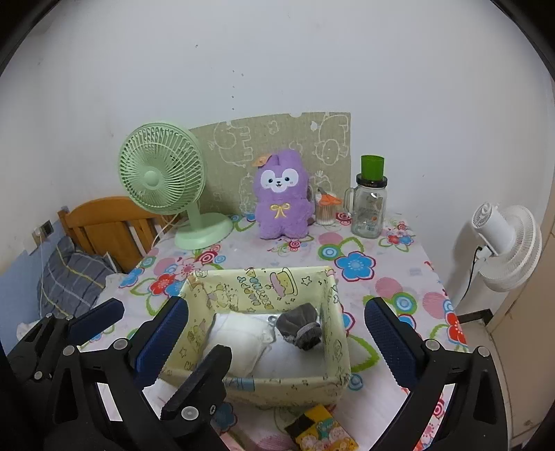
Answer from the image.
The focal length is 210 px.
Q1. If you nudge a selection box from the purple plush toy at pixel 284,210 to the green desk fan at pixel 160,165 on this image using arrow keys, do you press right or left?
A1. left

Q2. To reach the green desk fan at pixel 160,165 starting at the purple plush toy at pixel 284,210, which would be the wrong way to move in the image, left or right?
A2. right

